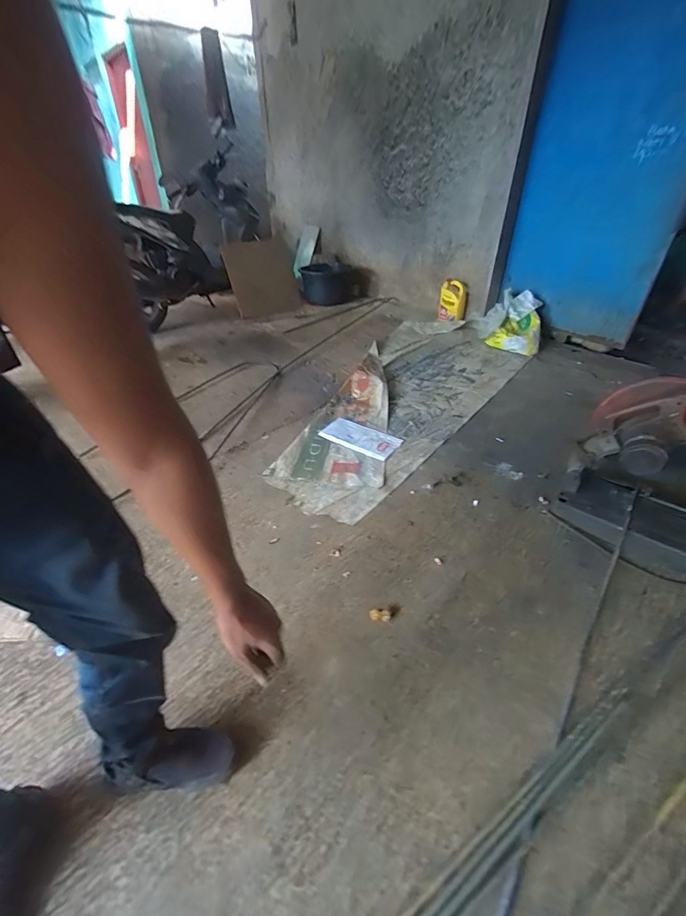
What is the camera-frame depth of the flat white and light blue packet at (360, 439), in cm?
170.5
